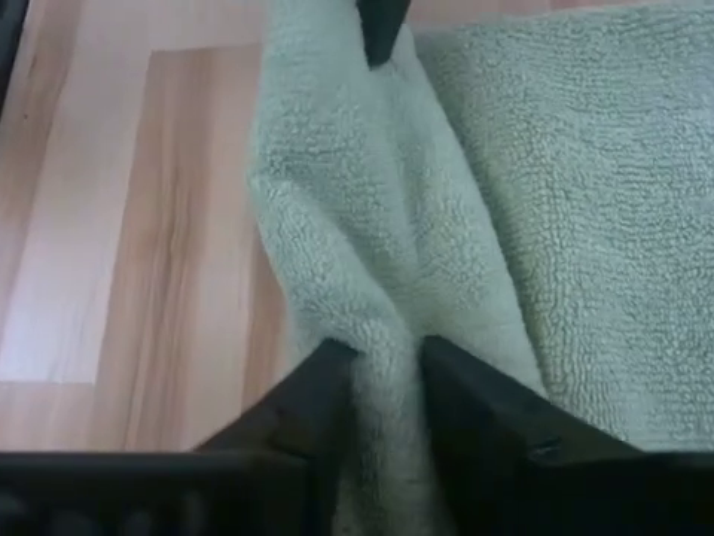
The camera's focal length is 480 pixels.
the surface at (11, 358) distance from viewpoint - 13.6 cm
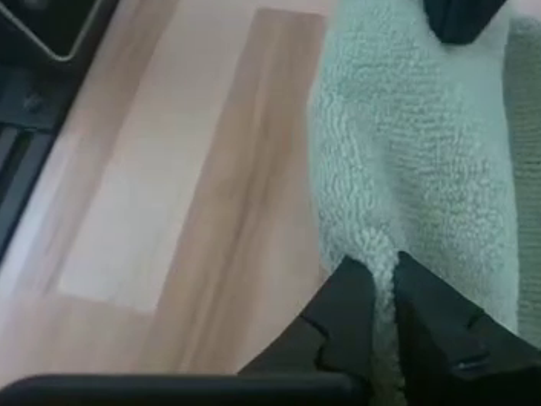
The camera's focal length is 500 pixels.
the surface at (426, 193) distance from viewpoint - 11.4 cm
